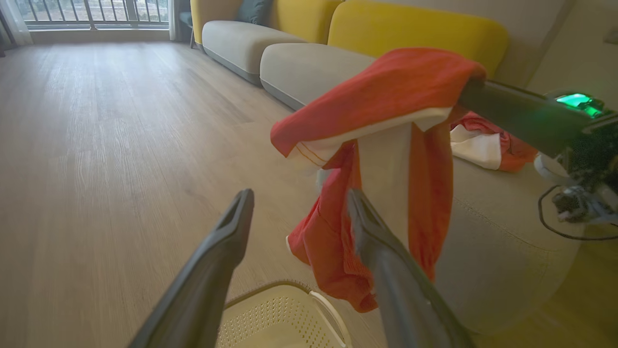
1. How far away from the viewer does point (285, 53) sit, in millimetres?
1428 millimetres
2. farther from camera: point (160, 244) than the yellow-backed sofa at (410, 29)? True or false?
false
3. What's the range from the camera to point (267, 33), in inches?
71 inches
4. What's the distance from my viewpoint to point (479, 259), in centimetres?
41 centimetres
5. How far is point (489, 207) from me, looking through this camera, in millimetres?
408 millimetres
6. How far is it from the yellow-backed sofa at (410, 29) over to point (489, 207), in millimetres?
1282 millimetres
